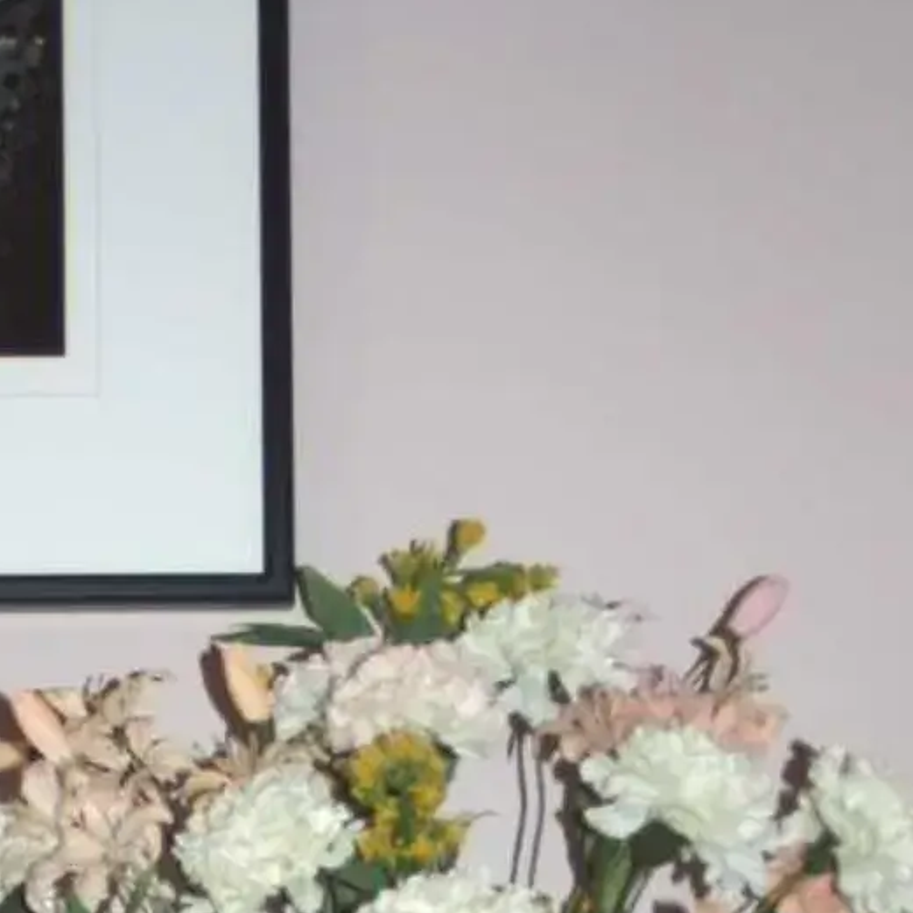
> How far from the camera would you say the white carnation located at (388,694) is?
In this image, the depth of the white carnation located at (388,694) is roughly 1.99 m.
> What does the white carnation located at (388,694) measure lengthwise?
The estimate for the length of the white carnation located at (388,694) is 0.09 m.
